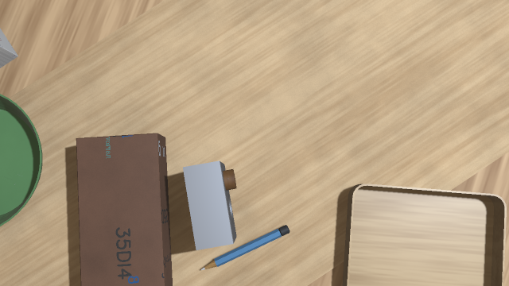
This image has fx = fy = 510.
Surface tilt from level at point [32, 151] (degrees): 0°
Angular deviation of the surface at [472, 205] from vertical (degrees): 90°
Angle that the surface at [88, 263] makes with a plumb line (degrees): 90°
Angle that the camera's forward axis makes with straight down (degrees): 5°
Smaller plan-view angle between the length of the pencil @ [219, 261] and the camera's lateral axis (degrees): 25°
